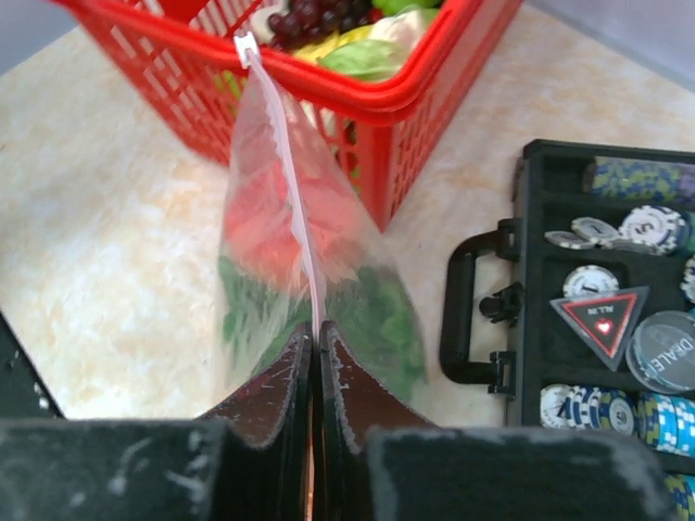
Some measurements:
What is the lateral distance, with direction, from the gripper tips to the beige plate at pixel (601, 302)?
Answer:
I can't answer that: there isn't a beige plate in the photo.
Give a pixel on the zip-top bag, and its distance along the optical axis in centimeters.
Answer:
(250, 277), 23.5 cm
